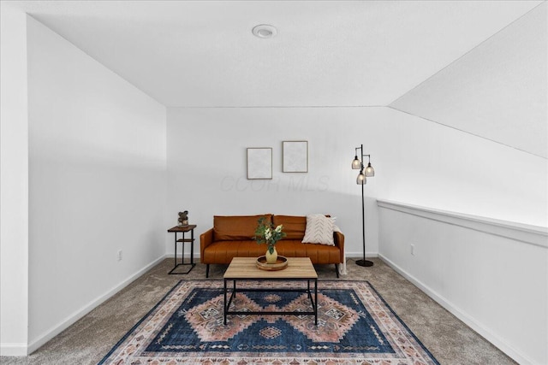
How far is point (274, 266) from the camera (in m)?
2.434
